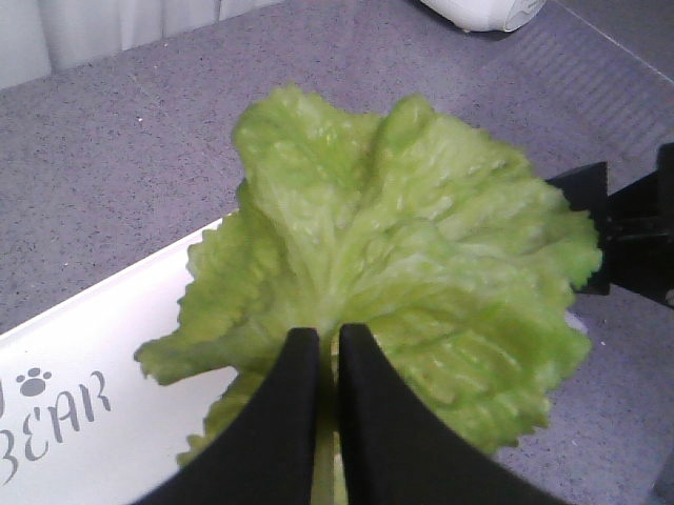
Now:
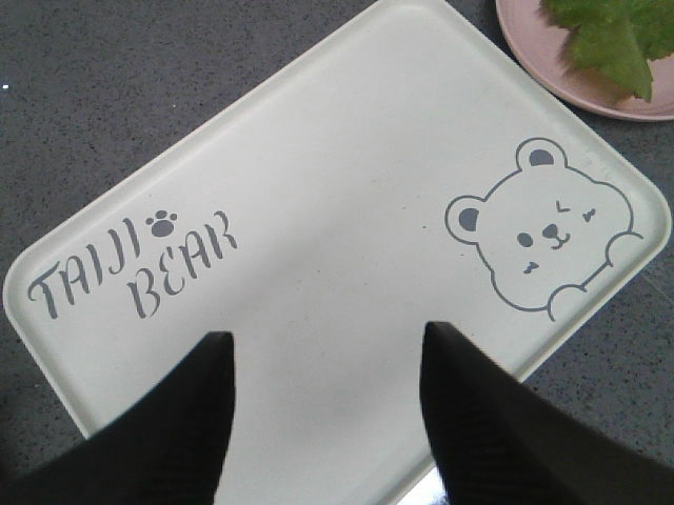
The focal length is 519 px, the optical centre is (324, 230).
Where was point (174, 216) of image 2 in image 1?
[48, 374]
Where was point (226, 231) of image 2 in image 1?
[102, 393]
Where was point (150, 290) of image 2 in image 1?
[8, 455]
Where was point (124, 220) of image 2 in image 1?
out of view
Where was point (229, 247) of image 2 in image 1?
[101, 409]
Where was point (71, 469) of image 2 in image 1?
on the gripper
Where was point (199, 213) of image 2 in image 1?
[75, 372]
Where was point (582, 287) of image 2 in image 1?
hidden
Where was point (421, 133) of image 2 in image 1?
hidden
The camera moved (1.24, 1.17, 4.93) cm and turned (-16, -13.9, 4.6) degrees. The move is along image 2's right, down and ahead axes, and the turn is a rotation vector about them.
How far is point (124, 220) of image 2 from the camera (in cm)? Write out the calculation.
Same point in image 1: out of view, so can't triangulate
Estimated depth ≈ 35.9 cm
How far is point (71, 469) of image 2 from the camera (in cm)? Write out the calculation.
Same point in image 1: it moves with the camera, so can't triangulate
Estimated depth ≈ 6.6 cm
